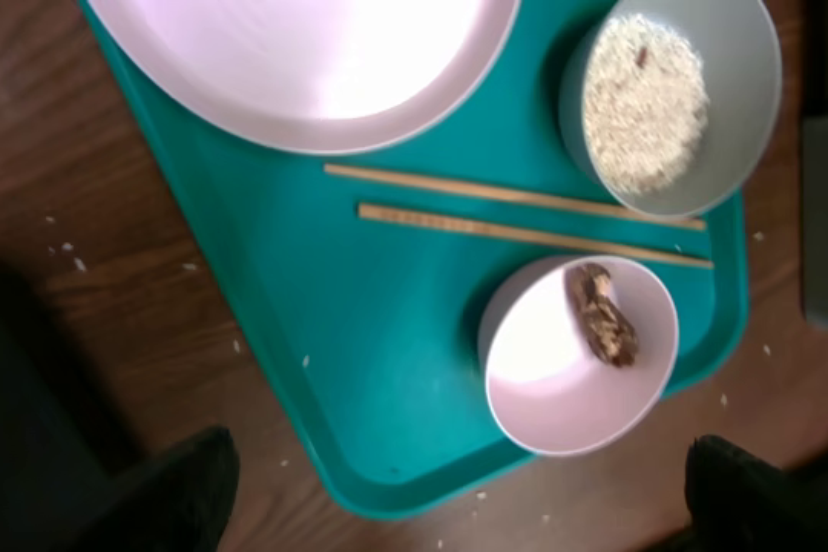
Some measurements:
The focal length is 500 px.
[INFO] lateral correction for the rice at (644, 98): 0.100 m right
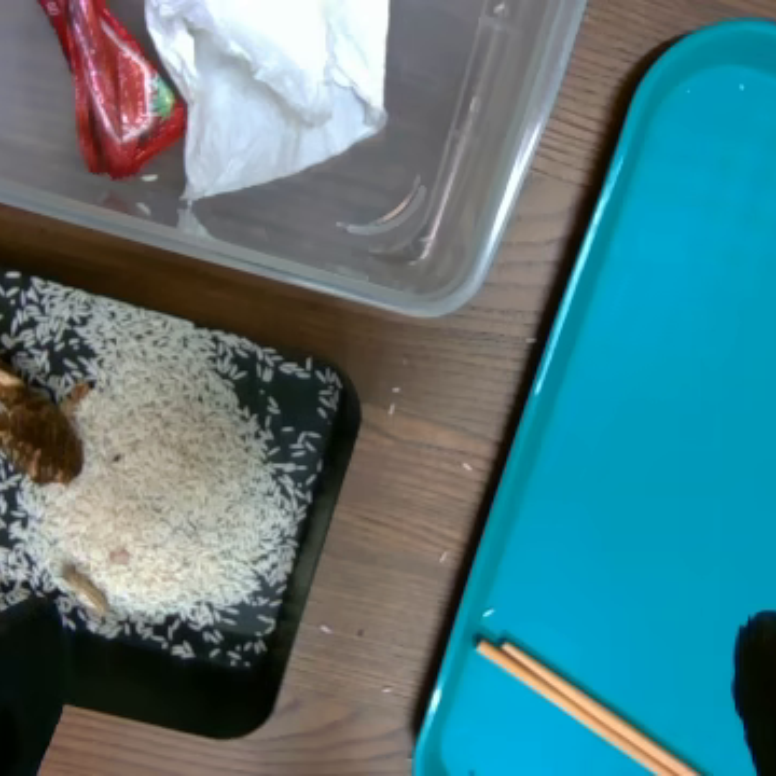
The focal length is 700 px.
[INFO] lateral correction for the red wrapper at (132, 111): 0.108 m left
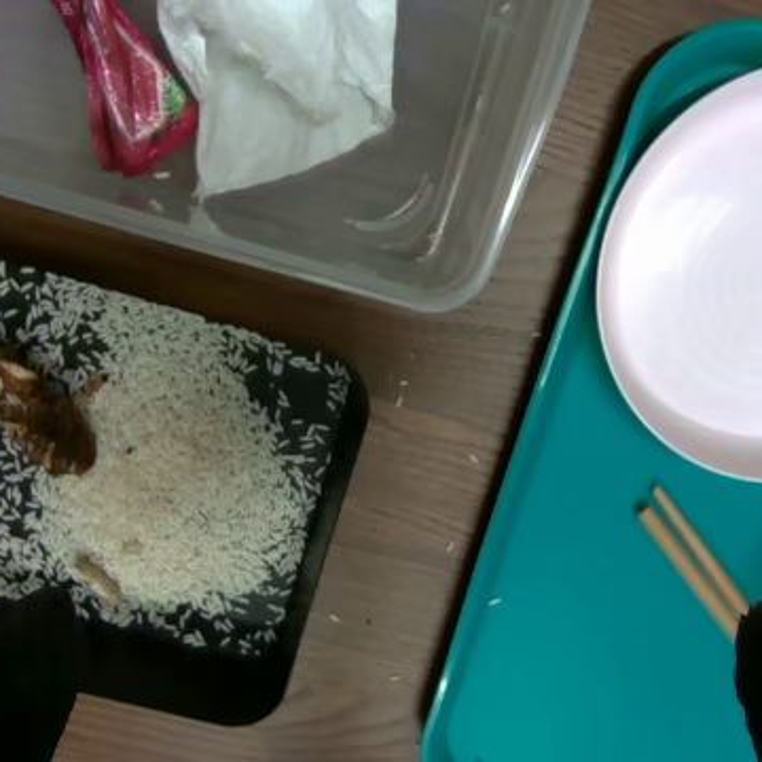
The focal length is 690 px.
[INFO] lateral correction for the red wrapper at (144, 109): 0.108 m left
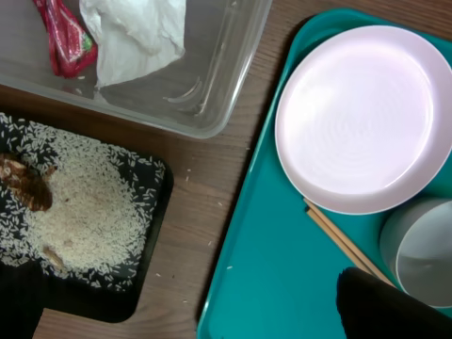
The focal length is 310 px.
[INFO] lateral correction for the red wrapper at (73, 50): 0.108 m left
